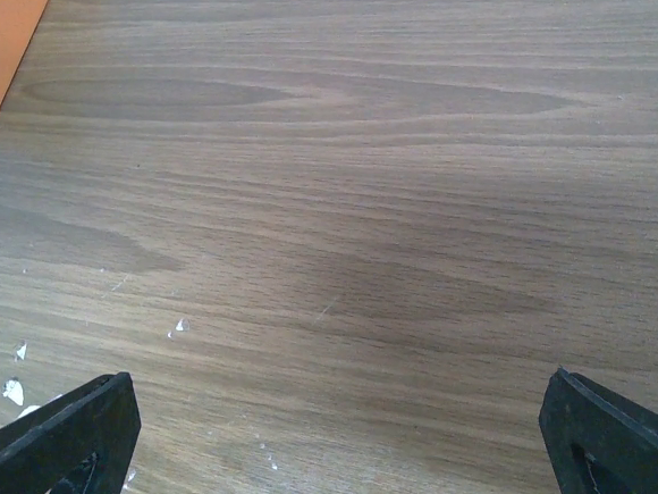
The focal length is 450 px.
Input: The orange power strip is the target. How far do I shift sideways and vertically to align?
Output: Left: 17.9 centimeters and up: 8.6 centimeters.
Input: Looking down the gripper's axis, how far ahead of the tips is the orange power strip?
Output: Around 20.3 centimeters.
